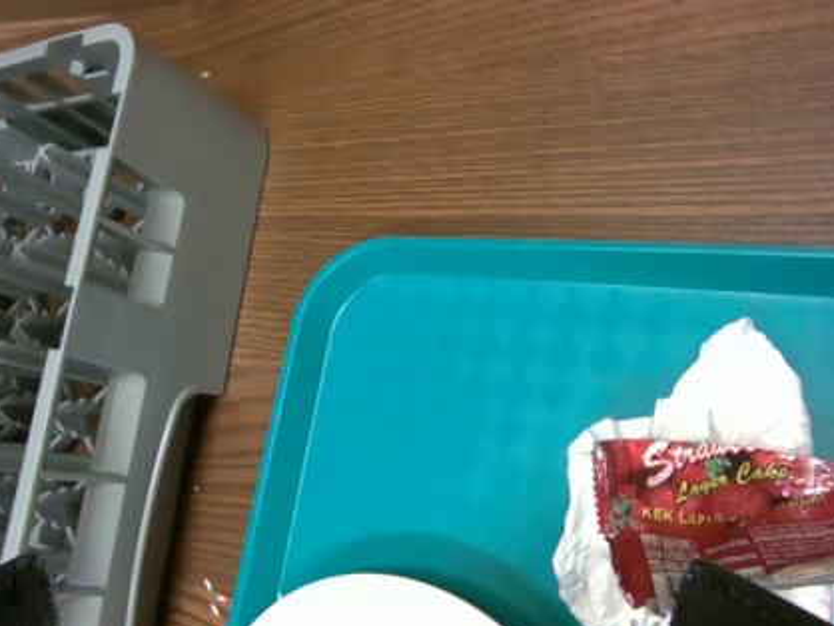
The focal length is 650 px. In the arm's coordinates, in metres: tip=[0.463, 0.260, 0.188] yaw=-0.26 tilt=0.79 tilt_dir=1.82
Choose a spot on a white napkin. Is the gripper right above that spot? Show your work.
White napkin: at (733, 405)
Going straight down, the gripper lands at: (564, 546)
Error right in the picture ≈ 0.062 m
Error up in the picture ≈ 0.048 m
Picture right, in the arm's axes = (cos(yaw), sin(yaw)) = (cos(-0.26), sin(-0.26)) = (0.966, -0.257)
Picture up, in the arm's axes = (-sin(yaw), cos(yaw)) = (0.257, 0.966)
Move = error right × picture right + error up × picture up = 0.062 × (0.966, -0.257) + 0.048 × (0.257, 0.966) = (0.072, 0.030) m
New position = tip + move = (0.463, 0.260) + (0.072, 0.030) = (0.535, 0.290) m
Length of the move = √(0.072² + 0.030²) = 0.078 m
Lined up (within 0.02 m)? 0.078 ≥ 0.02, so no
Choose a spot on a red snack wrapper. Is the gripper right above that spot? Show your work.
Red snack wrapper: at (759, 509)
Going straight down, the gripper lands at: (564, 546)
Error right in the picture ≈ 0.065 m
Error up in the picture ≈ 0.013 m
Picture right, in the arm's axes = (cos(yaw), sin(yaw)) = (cos(-0.26), sin(-0.26)) = (0.966, -0.257)
Picture up, in the arm's axes = (-sin(yaw), cos(yaw)) = (0.257, 0.966)
Move = error right × picture right + error up × picture up = 0.065 × (0.966, -0.257) + 0.013 × (0.257, 0.966) = (0.066, -0.004) m
New position = tip + move = (0.463, 0.260) + (0.066, -0.004) = (0.529, 0.256) m
Length of the move = √(0.066² + (-0.004)²) = 0.066 m
Lined up (within 0.02 m)? 0.066 ≥ 0.02, so no
